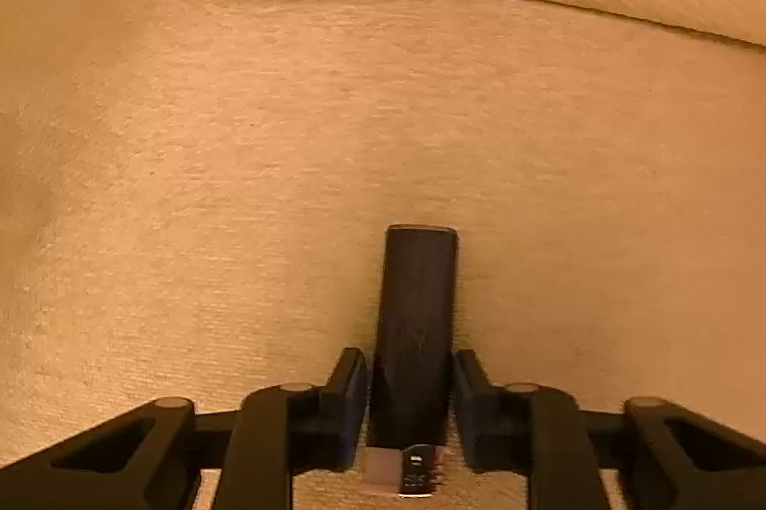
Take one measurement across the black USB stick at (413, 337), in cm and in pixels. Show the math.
True size ≈ 6.8 cm
Edges: (401, 493), (423, 226)
Size in the image = √((423 - 401)² + (493 - 226)²) = 268 px
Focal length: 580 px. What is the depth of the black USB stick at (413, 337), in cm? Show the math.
Depth = focal length × true size / size in the image = 580 × 6.8 / 268 = 14.7 cm
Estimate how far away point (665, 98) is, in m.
0.19
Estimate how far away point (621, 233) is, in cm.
17.1
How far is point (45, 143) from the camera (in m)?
0.17
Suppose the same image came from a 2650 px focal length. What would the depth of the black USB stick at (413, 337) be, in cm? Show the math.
Depth = focal length × true size / size in the image = 2650 × 6.8 / 268 = 67.2 cm
